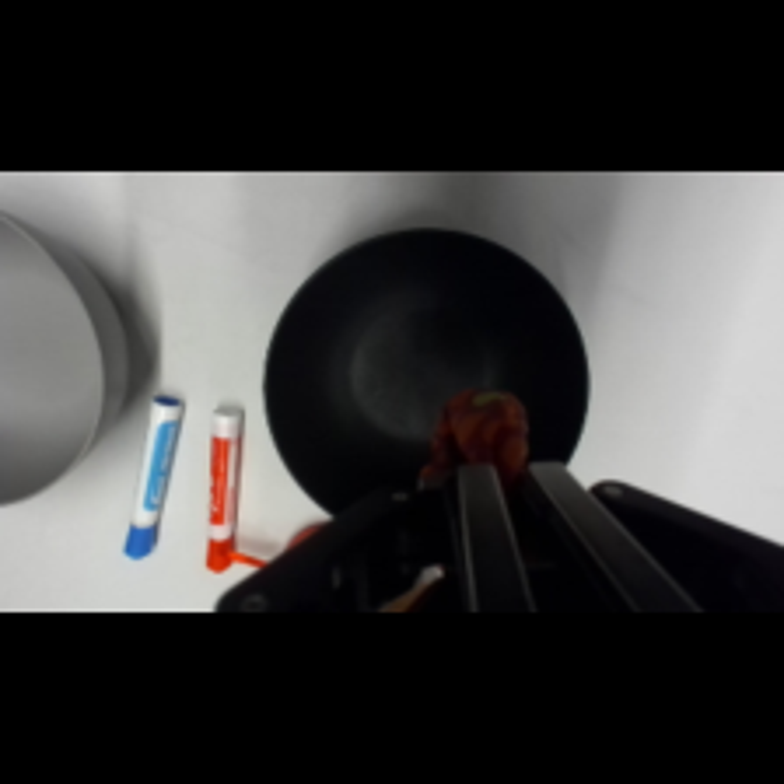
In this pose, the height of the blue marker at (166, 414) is 1.8 cm.
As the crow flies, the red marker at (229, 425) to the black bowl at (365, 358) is 10.1 cm.
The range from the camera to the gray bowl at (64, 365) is 28.7 cm.
